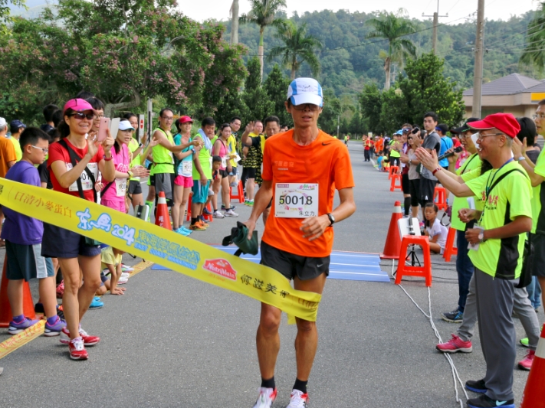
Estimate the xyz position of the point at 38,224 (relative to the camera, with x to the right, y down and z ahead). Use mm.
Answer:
(-2035, 181, 5563)

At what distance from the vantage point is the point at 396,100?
37.1m

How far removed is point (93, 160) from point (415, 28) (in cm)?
6031

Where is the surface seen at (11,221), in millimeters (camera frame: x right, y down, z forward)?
(-2257, 153, 5524)

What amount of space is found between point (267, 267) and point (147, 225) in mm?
872

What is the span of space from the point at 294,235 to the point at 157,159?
22.3 feet

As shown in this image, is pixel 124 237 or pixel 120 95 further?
pixel 120 95

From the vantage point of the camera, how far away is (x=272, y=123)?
1101 centimetres

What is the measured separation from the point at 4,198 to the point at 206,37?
89.3ft

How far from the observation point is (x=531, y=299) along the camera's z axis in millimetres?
6357

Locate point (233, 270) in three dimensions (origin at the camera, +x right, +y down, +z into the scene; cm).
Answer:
(-25, 43, 412)

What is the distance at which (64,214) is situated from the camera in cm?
452

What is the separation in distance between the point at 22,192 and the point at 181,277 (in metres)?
3.58

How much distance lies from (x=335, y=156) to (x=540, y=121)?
2.34 metres

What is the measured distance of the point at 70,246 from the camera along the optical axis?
15.9ft

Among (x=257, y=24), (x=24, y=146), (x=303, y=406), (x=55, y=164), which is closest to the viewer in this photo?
(x=303, y=406)

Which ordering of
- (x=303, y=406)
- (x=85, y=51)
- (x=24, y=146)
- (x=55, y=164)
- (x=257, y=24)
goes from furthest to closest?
(x=257, y=24), (x=85, y=51), (x=24, y=146), (x=55, y=164), (x=303, y=406)

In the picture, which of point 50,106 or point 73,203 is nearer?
point 73,203

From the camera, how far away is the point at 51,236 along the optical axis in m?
4.86

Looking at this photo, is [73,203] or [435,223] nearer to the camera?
[73,203]

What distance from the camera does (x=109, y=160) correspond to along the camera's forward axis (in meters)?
5.28

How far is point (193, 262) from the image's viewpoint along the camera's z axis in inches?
164

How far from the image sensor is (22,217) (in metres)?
5.45
